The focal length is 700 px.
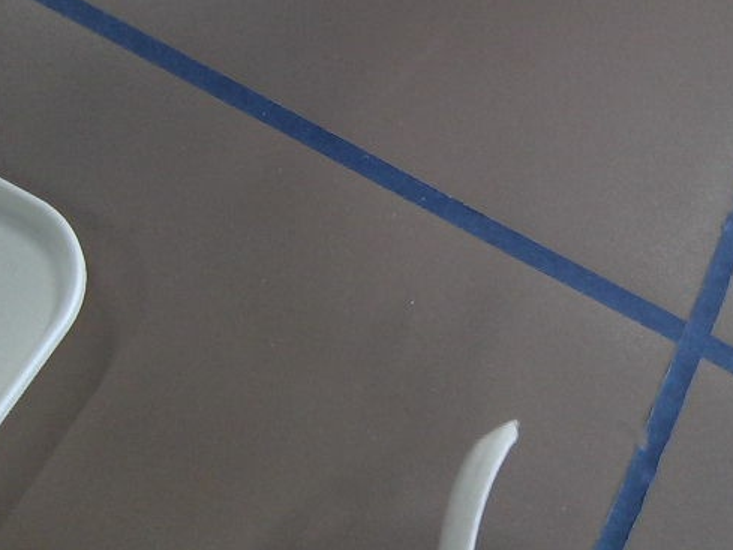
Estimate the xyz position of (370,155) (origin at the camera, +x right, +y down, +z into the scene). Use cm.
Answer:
(0.2, -4.7, 27.3)

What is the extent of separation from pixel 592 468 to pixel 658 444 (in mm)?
26

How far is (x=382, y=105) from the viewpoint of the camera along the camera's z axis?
28.1 centimetres

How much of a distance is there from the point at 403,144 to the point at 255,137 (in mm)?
58

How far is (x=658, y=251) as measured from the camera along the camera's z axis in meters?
0.267

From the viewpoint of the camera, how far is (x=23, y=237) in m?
0.252

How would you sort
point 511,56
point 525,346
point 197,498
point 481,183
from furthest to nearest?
point 511,56 → point 481,183 → point 525,346 → point 197,498

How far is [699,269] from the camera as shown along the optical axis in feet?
0.871

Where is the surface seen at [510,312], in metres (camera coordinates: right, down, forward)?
(0.053, 0.014, 0.255)

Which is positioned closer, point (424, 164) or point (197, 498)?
point (197, 498)

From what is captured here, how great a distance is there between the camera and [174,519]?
0.226 metres

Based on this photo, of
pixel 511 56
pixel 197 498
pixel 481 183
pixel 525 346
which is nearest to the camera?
pixel 197 498

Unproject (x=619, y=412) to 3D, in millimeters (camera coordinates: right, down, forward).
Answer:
(91, 49, 245)

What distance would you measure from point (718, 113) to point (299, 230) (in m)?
0.183

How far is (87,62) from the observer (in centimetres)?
27.9

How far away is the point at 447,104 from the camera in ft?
0.929

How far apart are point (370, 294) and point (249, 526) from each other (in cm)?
8.9

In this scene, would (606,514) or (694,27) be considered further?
(694,27)

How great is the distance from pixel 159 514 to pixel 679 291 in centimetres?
20.3

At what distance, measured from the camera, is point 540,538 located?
0.230 metres

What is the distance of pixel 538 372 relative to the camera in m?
0.249

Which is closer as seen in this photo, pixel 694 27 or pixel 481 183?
pixel 481 183

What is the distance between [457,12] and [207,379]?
184mm
